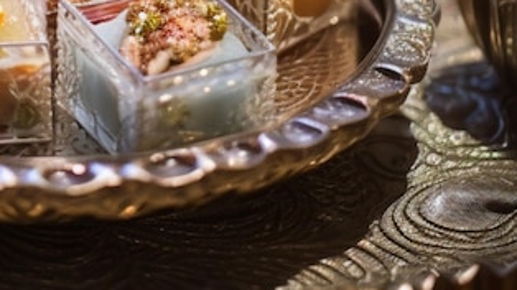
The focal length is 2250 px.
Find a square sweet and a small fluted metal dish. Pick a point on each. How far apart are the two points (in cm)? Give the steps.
Square sweet: pixel (160, 63), depth ≈ 58.2 cm
Small fluted metal dish: pixel (74, 165), depth ≈ 56.6 cm
Difference in the image plane ≈ 3.4 cm
Depth difference = 58.2 − 56.6 = 1.6 cm
Straight-line distance = √(difference in the image plane² + depth difference²) = √(3.4² + 1.6²) = 3.8 cm
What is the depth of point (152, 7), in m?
0.60
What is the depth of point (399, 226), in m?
0.60
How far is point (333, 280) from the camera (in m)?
0.58
